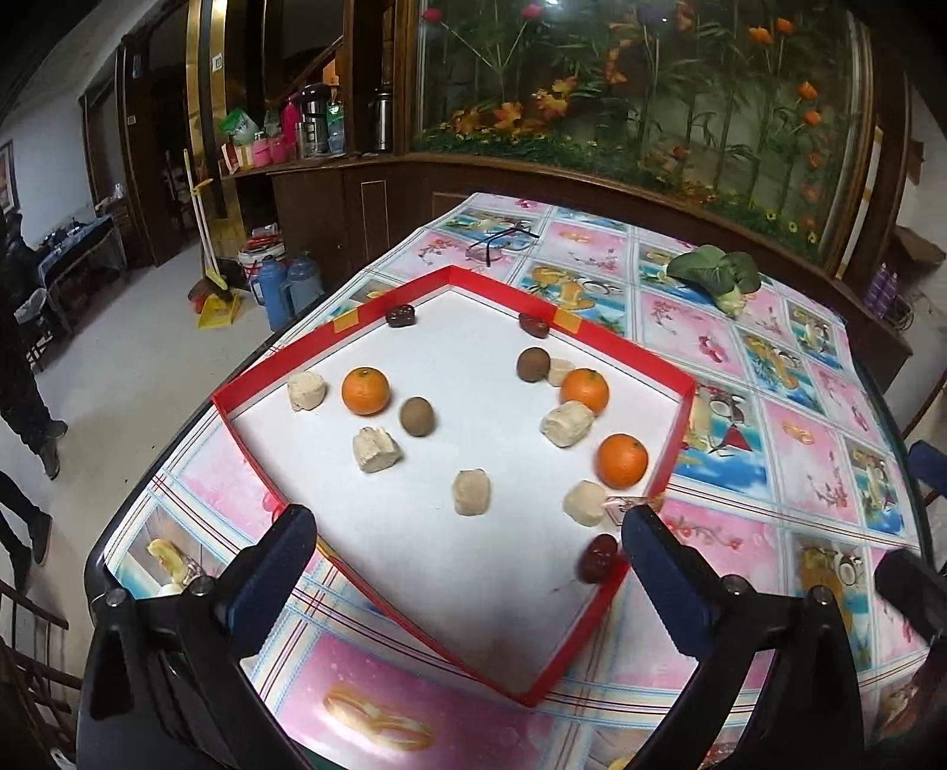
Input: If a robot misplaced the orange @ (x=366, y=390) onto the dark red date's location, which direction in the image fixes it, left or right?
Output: left
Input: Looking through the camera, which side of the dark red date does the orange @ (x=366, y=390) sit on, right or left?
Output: left
